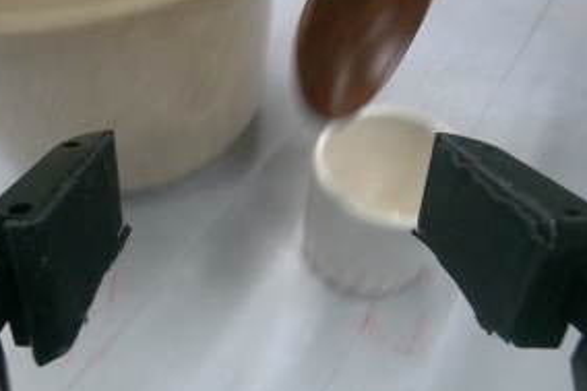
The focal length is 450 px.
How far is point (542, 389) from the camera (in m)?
0.194
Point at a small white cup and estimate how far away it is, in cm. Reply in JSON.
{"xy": [364, 251], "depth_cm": 18.6}
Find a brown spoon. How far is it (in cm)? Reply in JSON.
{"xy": [362, 17], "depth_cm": 17.1}
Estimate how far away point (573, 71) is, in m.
0.316
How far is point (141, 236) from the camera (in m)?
0.243
